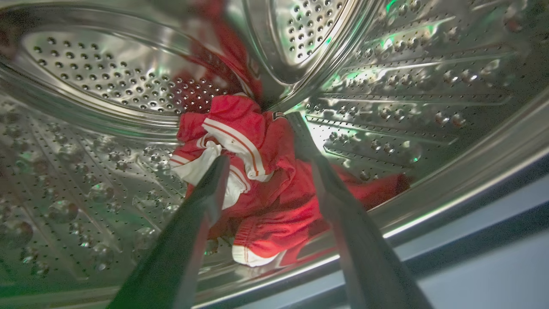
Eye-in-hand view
deeper object, the surface at column 487, row 213 vs the surface at column 396, row 187:
the surface at column 396, row 187
farther one between the surface at column 275, row 233 and the surface at column 476, row 162:
the surface at column 275, row 233
the surface at column 392, row 201-the surface at column 443, row 274 closer to camera:
the surface at column 443, row 274
